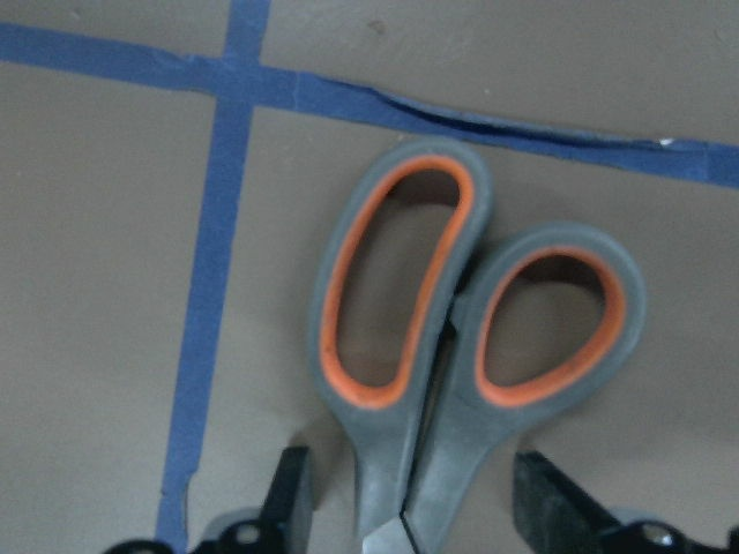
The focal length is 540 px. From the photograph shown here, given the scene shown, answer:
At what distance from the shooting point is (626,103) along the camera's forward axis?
13.0 centimetres

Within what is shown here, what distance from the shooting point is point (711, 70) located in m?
0.128

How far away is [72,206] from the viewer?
145mm

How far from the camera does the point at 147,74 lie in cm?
13.9

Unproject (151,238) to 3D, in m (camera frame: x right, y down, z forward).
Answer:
(-0.059, -0.011, 0.144)

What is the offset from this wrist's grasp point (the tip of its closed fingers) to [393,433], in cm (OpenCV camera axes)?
(-0.6, -1.8, -2.3)

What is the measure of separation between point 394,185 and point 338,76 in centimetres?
3.1

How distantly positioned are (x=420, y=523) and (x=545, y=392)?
1.89 inches

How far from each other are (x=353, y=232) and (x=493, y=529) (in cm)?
8.9

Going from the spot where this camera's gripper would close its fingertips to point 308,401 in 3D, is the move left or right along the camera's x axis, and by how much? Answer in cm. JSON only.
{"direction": "left", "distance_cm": 2.9}

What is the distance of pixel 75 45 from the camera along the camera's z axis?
0.140 m

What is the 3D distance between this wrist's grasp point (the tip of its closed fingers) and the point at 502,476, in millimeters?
29

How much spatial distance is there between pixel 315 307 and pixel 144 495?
0.075 metres

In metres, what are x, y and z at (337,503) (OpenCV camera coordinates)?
(-0.009, 0.063, 0.149)

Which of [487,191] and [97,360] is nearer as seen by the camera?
[487,191]

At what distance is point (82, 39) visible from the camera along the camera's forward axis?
0.139m

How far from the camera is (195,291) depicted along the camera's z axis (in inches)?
5.70

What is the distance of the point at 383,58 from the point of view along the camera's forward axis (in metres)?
0.134

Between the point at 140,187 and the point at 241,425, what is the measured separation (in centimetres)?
7.0

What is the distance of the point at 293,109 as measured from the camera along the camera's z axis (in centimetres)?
13.7

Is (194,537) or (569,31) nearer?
(569,31)

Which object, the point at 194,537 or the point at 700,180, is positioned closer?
the point at 700,180

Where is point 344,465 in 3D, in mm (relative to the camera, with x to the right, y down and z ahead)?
(-7, 51, 148)

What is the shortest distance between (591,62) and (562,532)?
0.109 metres
